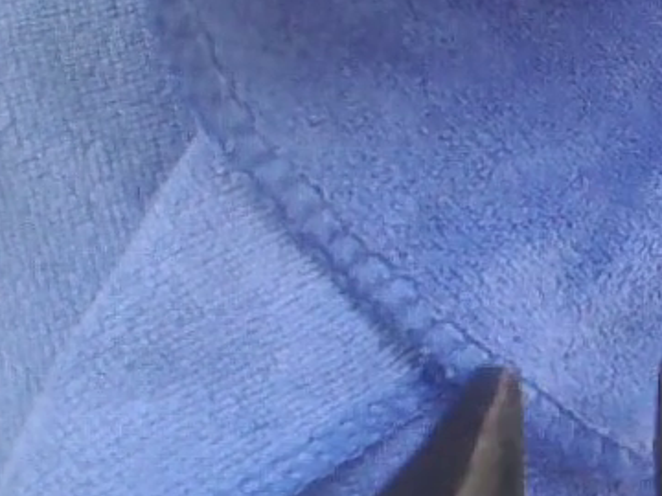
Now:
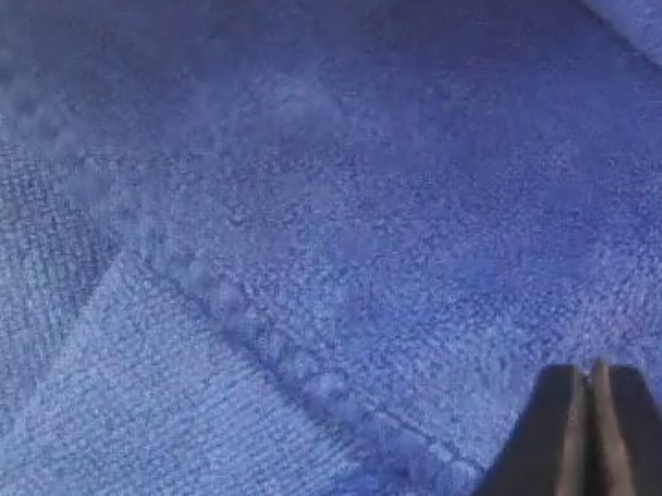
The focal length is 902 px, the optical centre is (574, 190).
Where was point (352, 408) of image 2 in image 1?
[420, 316]
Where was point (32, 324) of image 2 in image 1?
[95, 217]
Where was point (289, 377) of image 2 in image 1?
[361, 281]
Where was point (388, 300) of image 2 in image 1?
[455, 210]
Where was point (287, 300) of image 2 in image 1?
[360, 205]
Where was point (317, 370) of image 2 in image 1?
[388, 276]
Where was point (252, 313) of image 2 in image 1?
[328, 215]
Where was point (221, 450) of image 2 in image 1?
[290, 350]
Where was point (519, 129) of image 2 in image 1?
[584, 43]
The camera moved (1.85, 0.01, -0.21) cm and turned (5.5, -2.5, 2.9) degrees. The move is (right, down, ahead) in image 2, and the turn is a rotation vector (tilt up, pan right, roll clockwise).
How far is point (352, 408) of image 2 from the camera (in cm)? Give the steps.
In image 1: (420, 316)
Lens distortion: small
Without the rotation = (420, 316) rotated by (-5.5, 2.5, -2.9) degrees = (467, 411)
Shift in x = 467 - 352 = 115 px
Pixels from centre = 467 - 574 = -107 px
Depth = (focal length × move right - pixels from centre × move ahead) / shift = (902 × 1.85 - (-107) × (-0.21)) / 115 = (1668.7 - 22.47) / 115 = 1646.23 / 115 = 14.3 cm
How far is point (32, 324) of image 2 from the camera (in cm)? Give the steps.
In image 1: (95, 217)
Lens distortion: too large to triangulate
Depth ≈ 13.6 cm
